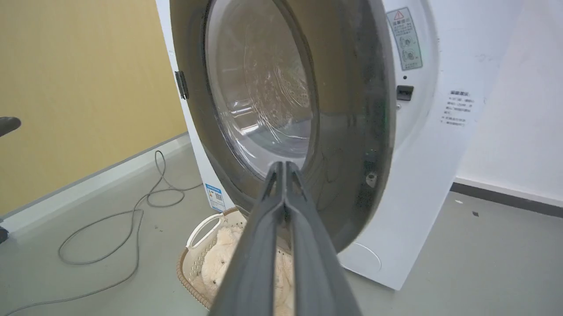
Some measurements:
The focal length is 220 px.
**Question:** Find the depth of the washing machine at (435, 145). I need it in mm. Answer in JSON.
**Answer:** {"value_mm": 316}

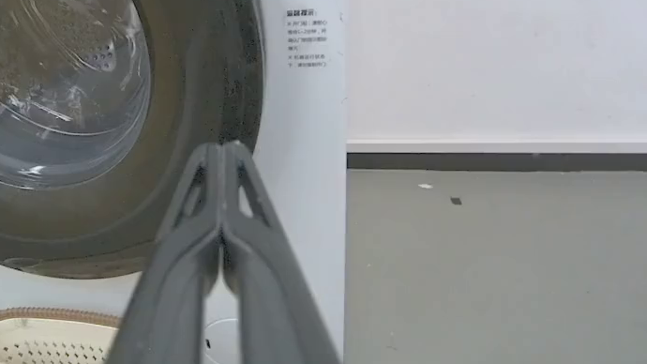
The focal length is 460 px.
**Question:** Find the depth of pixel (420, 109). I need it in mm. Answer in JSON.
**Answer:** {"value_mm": 970}

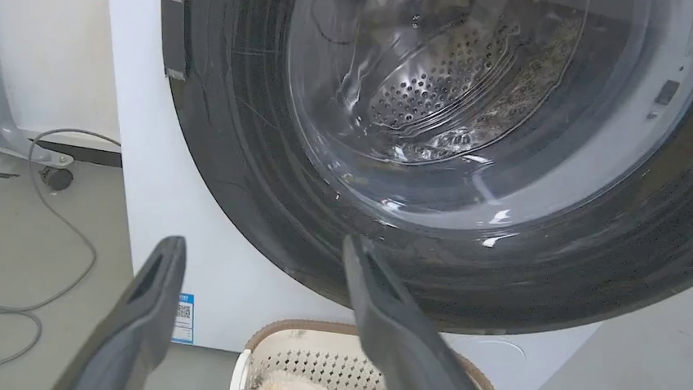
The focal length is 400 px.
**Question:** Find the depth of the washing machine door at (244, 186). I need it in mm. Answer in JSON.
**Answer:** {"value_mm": 393}

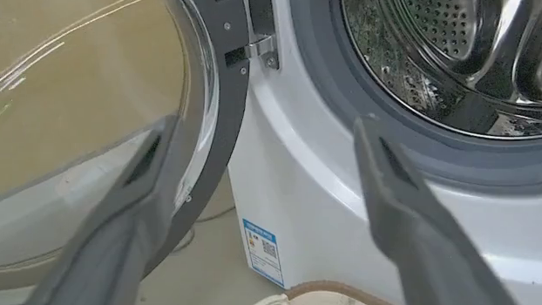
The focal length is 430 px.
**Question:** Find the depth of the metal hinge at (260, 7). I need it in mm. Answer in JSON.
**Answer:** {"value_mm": 464}

